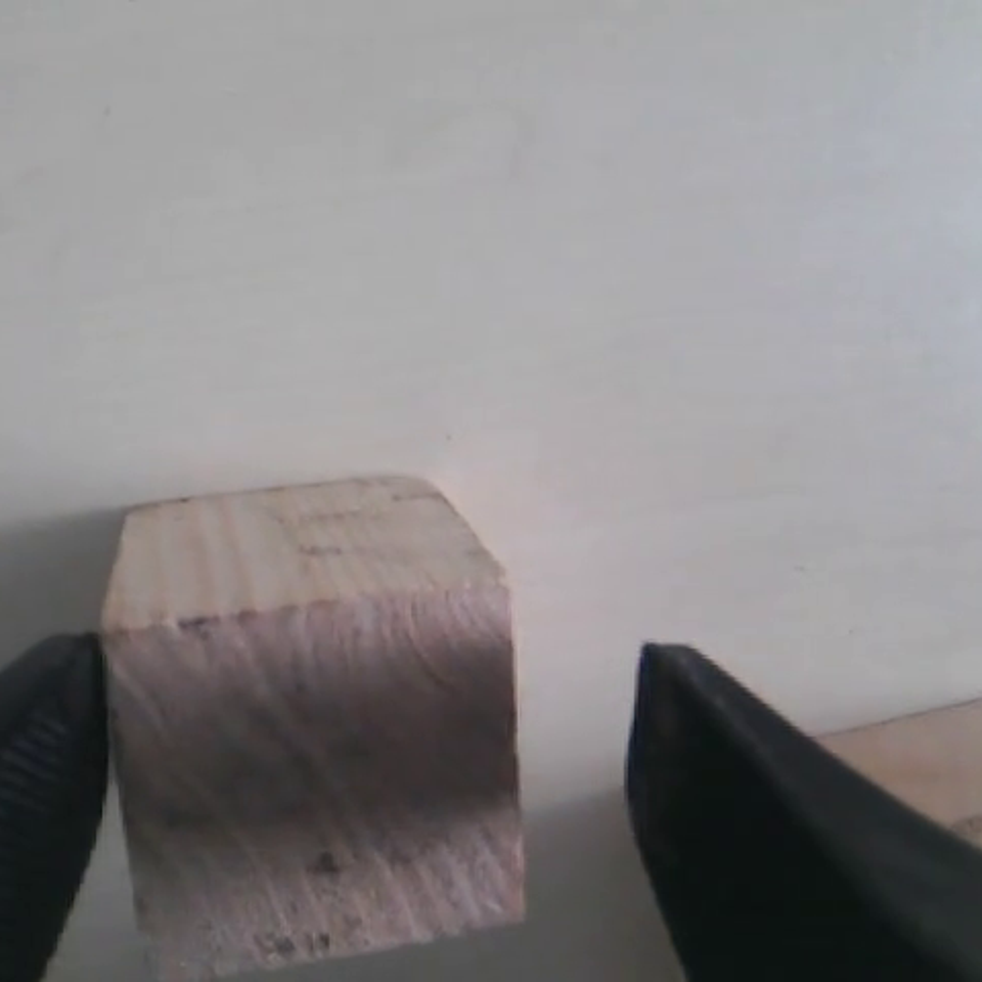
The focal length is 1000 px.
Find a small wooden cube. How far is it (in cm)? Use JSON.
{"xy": [307, 639], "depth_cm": 12.3}
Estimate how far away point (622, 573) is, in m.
0.184
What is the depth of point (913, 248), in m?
0.180
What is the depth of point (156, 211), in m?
0.157
